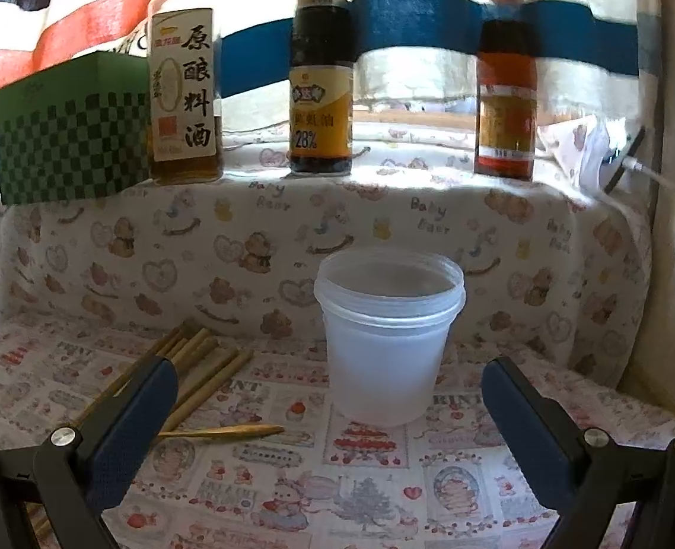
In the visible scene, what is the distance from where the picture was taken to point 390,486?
0.19 m

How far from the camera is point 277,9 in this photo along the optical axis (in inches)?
10.91

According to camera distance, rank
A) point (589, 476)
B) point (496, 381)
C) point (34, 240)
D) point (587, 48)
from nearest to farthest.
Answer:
1. point (589, 476)
2. point (496, 381)
3. point (587, 48)
4. point (34, 240)

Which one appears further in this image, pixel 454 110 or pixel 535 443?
pixel 454 110

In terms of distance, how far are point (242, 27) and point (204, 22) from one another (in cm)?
4.8

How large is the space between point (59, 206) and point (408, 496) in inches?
15.50

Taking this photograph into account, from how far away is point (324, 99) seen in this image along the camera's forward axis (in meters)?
0.28

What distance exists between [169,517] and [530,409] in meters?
0.19

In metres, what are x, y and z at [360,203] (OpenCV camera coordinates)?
(0.019, -0.056, 0.287)

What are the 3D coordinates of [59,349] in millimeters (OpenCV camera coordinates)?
(-279, 81, 284)

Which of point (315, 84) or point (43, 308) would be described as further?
point (43, 308)

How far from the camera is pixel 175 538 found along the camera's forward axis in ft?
0.46

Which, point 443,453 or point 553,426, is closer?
point 553,426

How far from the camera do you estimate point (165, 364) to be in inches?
3.70

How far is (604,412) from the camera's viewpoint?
0.23 meters

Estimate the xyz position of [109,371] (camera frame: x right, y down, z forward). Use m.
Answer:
(-0.201, 0.089, 0.269)

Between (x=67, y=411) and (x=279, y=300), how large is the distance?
0.21 m

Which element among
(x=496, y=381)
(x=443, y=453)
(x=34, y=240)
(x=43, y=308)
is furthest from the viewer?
(x=43, y=308)

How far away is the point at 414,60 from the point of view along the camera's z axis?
23.9cm

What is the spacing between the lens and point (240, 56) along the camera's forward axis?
0.30 metres

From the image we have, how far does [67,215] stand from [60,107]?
4.38 inches

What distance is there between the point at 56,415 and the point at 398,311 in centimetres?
26.6

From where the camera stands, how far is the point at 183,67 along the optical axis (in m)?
0.26
